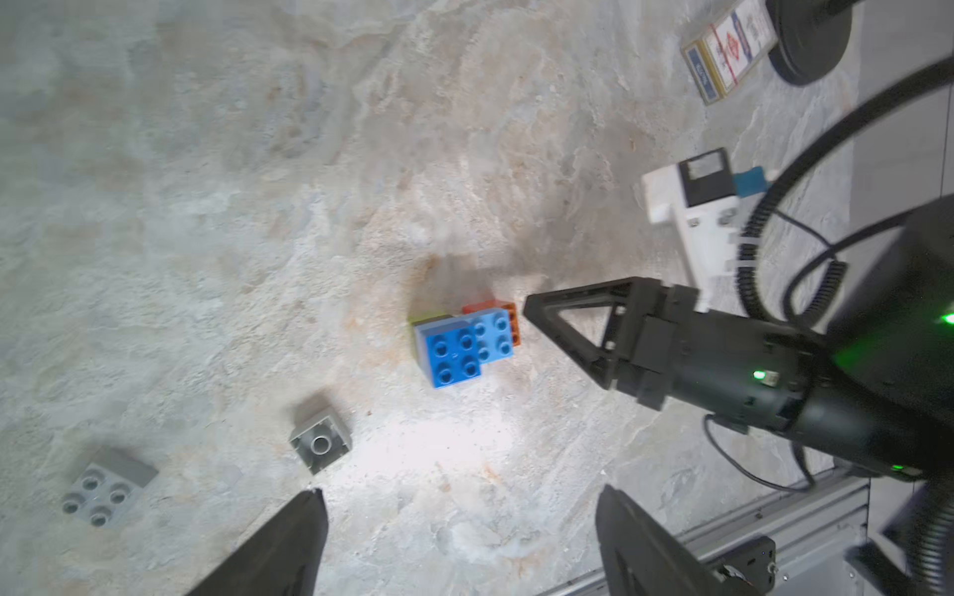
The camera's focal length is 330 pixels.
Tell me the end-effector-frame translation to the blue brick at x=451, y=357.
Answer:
0.3 in to the left, 1.4 in down and 4.8 in forward
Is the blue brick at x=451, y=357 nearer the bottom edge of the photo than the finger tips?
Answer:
nope
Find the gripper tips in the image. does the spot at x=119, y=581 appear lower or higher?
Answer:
lower
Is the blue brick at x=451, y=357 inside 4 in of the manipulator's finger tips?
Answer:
nope
